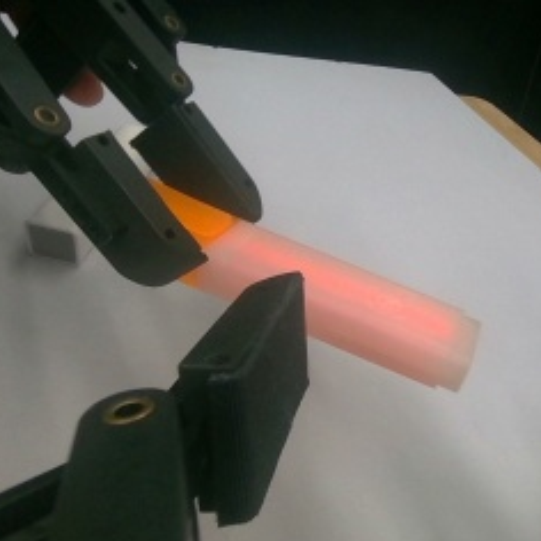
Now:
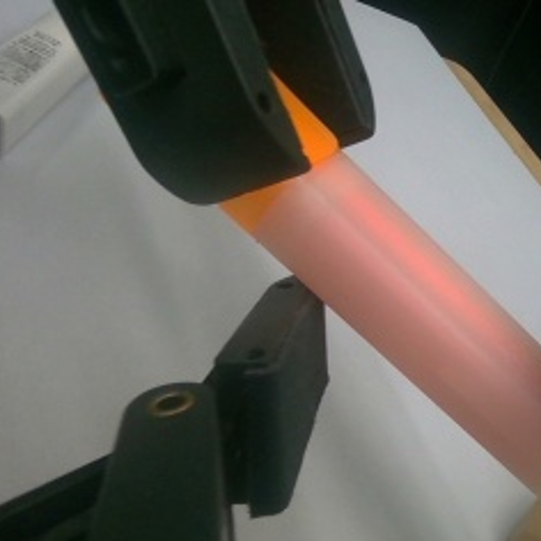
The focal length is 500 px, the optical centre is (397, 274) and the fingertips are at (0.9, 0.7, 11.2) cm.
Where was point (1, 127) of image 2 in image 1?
[75, 242]
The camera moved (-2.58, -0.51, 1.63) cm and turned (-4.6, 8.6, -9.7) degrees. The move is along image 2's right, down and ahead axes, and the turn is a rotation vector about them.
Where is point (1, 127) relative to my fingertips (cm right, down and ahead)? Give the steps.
Match in image 1: (75, 242)
Lens distortion: small
Without the rotation = (75, 242) rotated by (4.6, -8.6, 9.7) degrees = (-33, 127)
Disparity in x = -33 - 1 = -34 px
Pixels from centre = -33 - 397 = -430 px
Depth = (focal length * move right - pixels from centre * move ahead) / disparity = (500 * (-2.58) - (-430) * 1.63) / (-34) = (-1290 - (-700.9)) / (-34) = -589.1 / (-34) = 17.3 cm
Right of the camera: about -13.9 cm
Down from the camera: about -5.2 cm
From the fingertips = (right, down, depth) - fingertips = (-13.9, -5.2, 17.3) - (0.9, 0.7, 11.2) = (-14.8, -5.9, 6.1) cm
Between the fingers? no
